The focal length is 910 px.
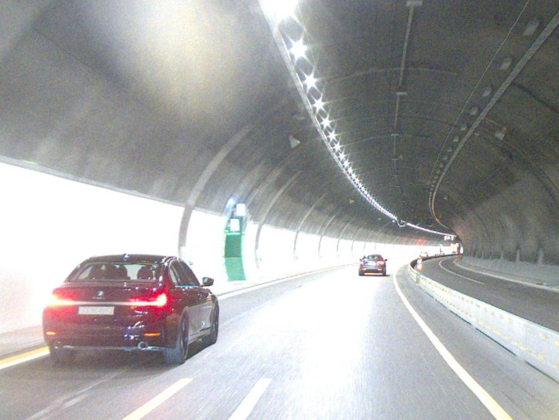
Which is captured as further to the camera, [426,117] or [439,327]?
[426,117]

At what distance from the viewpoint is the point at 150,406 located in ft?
30.0

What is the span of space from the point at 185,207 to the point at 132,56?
14017 mm

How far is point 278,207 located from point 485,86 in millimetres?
24456

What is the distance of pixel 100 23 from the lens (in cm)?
1735

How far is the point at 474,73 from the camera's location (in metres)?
33.2

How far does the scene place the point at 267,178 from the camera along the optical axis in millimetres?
46601

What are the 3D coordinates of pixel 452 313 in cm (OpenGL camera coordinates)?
(458, -260, -2374)

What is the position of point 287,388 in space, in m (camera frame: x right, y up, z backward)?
(0.09, -1.94, -10.37)

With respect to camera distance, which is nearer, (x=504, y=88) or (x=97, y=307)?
(x=97, y=307)

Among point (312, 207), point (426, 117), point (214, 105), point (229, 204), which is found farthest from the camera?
point (312, 207)

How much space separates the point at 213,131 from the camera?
30.6 metres

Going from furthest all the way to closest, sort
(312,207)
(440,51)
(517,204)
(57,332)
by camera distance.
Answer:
(312,207), (517,204), (440,51), (57,332)

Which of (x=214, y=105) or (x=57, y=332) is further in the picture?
(x=214, y=105)

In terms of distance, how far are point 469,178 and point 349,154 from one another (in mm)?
10592

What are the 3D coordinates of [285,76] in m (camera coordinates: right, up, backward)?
(0.23, 4.22, -30.61)

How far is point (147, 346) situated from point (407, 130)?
138 feet

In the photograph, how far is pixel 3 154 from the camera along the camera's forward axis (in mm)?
17072

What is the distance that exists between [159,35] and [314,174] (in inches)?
1578

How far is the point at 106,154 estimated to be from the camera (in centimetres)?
2277

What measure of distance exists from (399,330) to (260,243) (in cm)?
3794

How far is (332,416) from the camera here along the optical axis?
333 inches

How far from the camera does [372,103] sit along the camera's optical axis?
136 feet
